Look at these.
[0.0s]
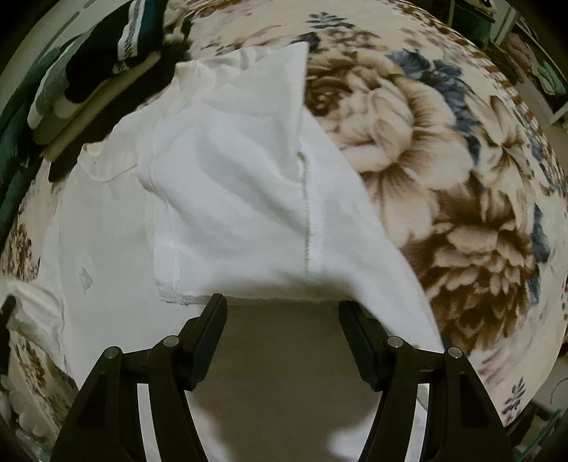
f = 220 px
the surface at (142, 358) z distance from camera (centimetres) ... 6.7
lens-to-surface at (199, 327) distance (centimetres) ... 8.7
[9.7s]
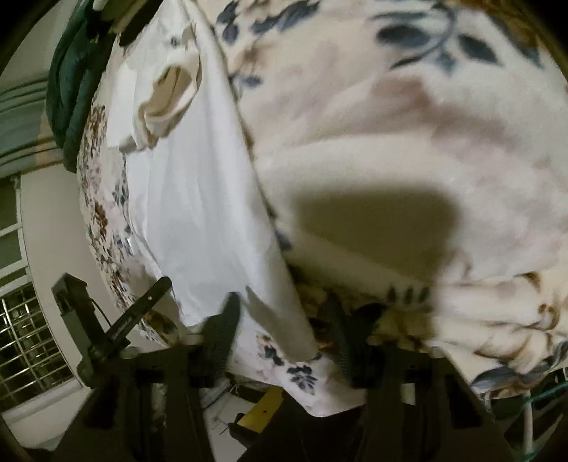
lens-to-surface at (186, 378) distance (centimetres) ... 5.8
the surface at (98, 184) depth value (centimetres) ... 46.5
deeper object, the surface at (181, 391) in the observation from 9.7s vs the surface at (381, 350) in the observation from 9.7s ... surface at (381, 350) in the observation from 9.7s
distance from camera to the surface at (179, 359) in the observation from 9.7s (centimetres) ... 6.7
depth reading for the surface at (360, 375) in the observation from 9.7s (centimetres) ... 6.4
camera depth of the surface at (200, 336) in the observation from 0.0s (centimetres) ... 8.2
